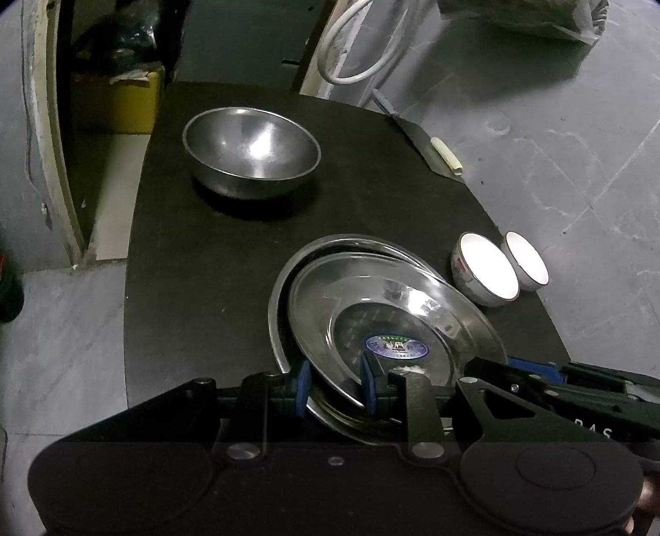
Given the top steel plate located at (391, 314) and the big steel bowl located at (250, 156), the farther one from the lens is the big steel bowl.
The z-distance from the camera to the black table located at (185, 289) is 208 millimeters.
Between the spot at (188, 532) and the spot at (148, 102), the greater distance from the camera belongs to the spot at (148, 102).
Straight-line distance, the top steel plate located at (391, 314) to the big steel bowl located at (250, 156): 206 millimeters.
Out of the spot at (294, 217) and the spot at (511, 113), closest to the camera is the spot at (294, 217).
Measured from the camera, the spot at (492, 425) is 64 millimeters away.
